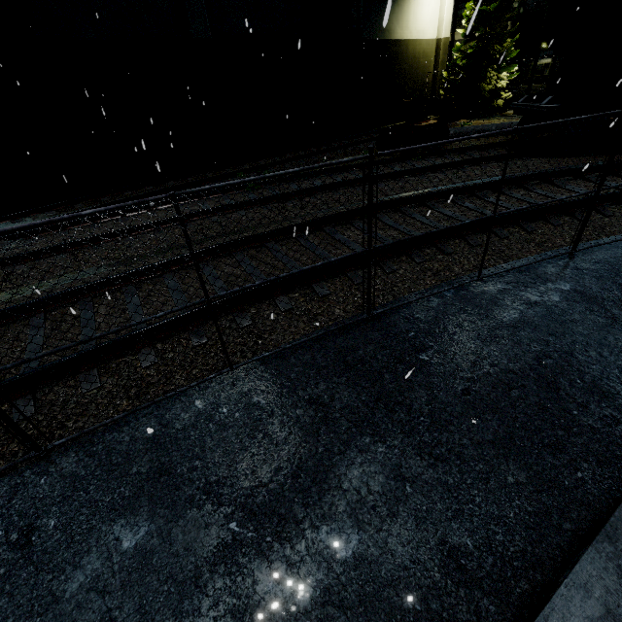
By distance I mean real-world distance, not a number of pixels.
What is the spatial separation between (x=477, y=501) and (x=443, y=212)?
20.6 ft

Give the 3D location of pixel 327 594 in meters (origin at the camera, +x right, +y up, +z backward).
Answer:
(0.11, -1.88, -2.06)

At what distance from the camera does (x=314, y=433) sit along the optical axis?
302 centimetres

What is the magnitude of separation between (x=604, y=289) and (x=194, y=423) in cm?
582

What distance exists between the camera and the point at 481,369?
11.4 ft

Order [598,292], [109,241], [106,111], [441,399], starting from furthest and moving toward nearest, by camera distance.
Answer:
[106,111] → [109,241] → [598,292] → [441,399]

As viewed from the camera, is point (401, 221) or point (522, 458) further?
point (401, 221)

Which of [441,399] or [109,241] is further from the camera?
[109,241]

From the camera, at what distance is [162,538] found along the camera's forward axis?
2.41 m

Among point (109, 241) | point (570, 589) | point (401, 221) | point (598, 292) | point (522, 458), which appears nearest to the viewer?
point (570, 589)

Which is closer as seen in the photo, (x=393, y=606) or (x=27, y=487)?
(x=393, y=606)

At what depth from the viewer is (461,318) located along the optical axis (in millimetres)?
4234

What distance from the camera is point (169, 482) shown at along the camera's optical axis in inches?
109

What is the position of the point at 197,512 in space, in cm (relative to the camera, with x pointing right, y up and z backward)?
(-92, -165, -254)

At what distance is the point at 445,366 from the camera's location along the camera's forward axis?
3555mm

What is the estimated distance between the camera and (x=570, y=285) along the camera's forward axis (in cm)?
462

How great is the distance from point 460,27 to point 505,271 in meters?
31.1

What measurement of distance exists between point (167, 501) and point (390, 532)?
1834mm

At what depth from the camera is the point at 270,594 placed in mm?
2076

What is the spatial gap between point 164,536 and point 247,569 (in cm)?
72

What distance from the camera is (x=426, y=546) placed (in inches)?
89.2

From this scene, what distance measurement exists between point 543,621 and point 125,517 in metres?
2.94

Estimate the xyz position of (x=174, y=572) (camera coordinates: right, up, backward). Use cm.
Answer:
(-98, -187, -222)
